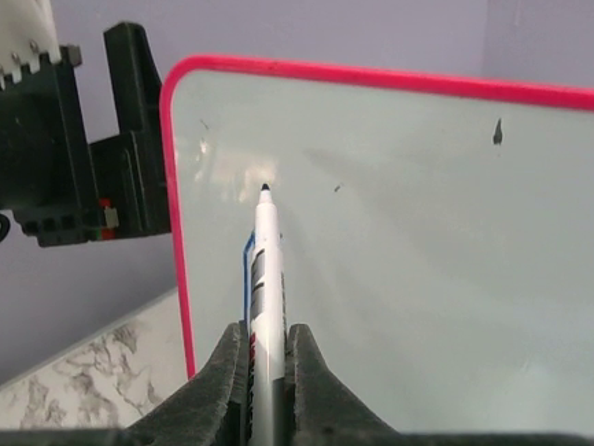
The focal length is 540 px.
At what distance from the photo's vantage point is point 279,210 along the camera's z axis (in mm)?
197

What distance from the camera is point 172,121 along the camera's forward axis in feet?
0.71

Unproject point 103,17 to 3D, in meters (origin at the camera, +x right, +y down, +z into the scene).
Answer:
(-0.149, -0.157, 0.424)

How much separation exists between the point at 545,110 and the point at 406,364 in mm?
101

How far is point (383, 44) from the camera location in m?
0.58

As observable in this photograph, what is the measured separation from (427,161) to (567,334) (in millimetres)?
70

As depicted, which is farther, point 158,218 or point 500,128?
point 158,218

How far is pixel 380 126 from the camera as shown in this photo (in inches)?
6.71

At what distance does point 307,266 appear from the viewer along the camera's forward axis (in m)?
0.20

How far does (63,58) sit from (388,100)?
0.17m

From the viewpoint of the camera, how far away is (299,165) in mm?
188

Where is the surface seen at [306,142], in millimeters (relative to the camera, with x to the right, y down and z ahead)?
(3, -27, 185)

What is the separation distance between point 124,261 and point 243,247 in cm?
36.2

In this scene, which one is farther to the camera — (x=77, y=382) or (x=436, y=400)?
(x=77, y=382)

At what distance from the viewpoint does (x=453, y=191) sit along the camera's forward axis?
165 millimetres

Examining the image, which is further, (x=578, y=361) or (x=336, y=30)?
(x=336, y=30)

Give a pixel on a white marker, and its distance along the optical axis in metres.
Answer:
(264, 271), 0.146 metres

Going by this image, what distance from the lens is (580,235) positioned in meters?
0.15
